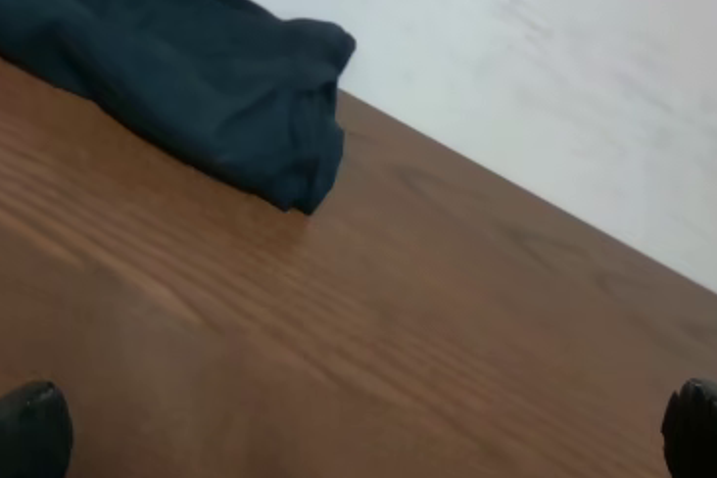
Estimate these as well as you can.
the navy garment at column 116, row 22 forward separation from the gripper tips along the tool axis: 35.4 cm.
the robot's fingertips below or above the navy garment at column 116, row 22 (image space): Below.
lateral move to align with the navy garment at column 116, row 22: Left by 16.8 cm.
